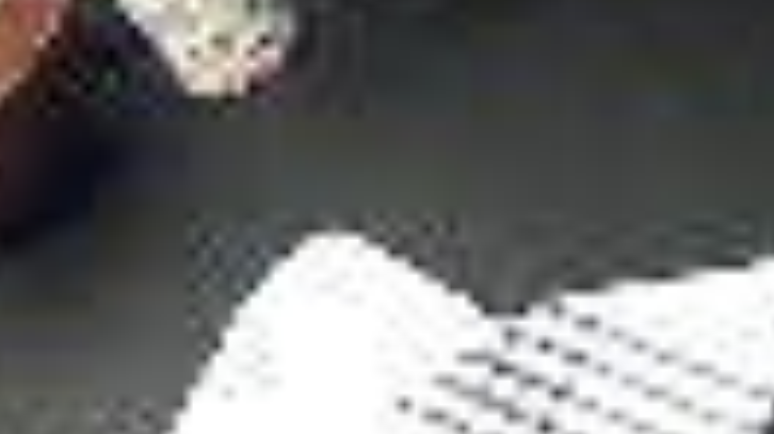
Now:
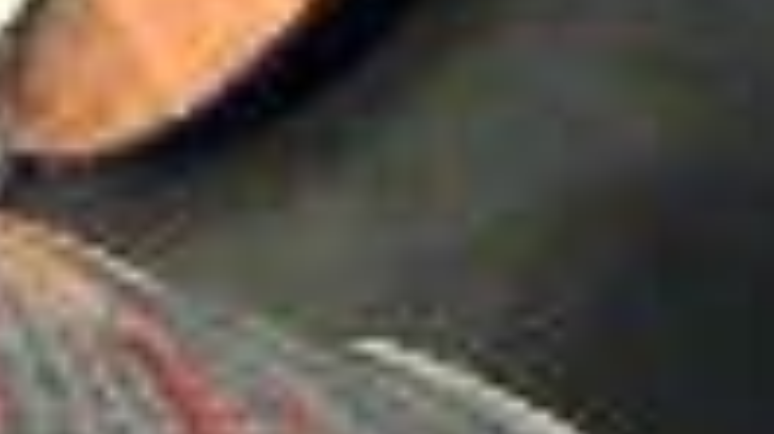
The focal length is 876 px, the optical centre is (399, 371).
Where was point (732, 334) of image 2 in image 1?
out of view
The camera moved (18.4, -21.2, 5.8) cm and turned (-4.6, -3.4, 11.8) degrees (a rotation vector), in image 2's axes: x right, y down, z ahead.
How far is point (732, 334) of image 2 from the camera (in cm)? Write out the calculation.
Same point in image 1: out of view, so can't triangulate
Estimated depth ≈ 19.5 cm
